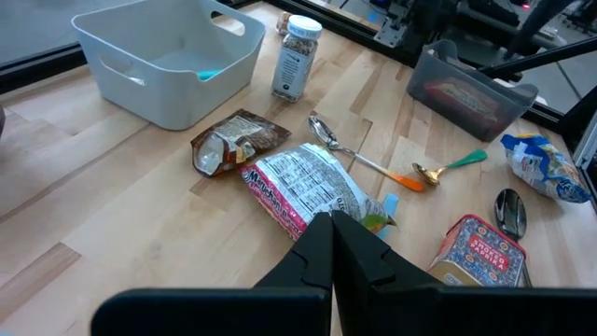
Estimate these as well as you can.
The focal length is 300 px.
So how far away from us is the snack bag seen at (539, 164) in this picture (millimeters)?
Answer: 401 mm.
